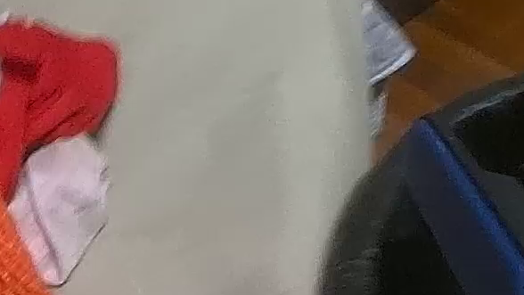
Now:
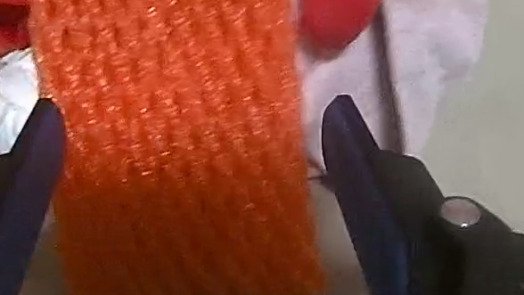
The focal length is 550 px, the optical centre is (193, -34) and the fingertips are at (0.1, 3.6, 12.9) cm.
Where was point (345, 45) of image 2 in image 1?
[4, 198]
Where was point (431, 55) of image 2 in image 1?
[62, 199]
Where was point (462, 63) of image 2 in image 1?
[87, 201]
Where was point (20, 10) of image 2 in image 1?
out of view
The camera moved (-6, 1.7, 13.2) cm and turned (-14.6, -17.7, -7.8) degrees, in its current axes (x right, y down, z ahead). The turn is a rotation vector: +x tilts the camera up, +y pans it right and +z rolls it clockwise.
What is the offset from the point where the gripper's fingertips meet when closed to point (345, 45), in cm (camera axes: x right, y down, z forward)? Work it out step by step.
Match in image 1: (4, 198)
Lens distortion: too large to triangulate
Depth ≈ 13.6 cm
Right of the camera = (x - centre x) · depth / focal length = (345 - 193) · 13.6 / 550 = 3.8 cm
Down from the camera = (y - centre y) · depth / focal length = (45 - (-34)) · 13.6 / 550 = 2.0 cm
Offset = (right, down, depth) - fingertips = (3.8, 2.0, 13.6) - (0.1, 3.6, 12.9) = (3.7, -1.6, 0.7) cm
Is that point where the fingertips would close? maybe
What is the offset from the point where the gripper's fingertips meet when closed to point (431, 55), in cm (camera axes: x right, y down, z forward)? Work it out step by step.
Match in image 1: (62, 199)
Lens distortion: too large to triangulate
Depth ≈ 14.5 cm
Right of the camera ≈ 6.8 cm
Down from the camera ≈ 2.5 cm
Offset = (right, down, depth) - fingertips = (6.8, 2.5, 14.5) - (0.1, 3.6, 12.9) = (6.7, -1.1, 1.6) cm
Is that point where the fingertips would close? no
